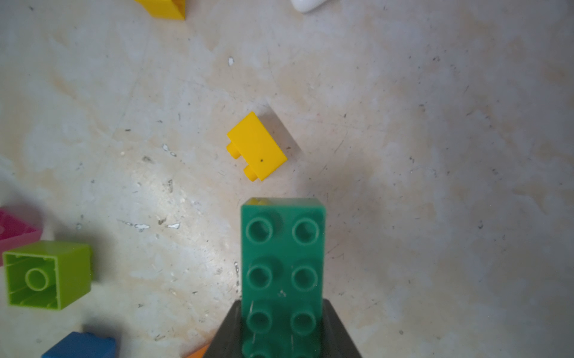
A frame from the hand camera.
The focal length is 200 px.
Q1. For the log: distance between the surface at (499, 154) and the dark green oblong lego brick near (282, 263), in inches? Leave out the unit.
A1. 6.0

Q2. What's the depth to the dark green oblong lego brick near (282, 263), in inches? Leave out the unit.
A2. 2.9

Q3. Quick check: how far is the surface at (261, 117) from the surface at (301, 93), in inches? Leave out the unit.
A3. 1.1

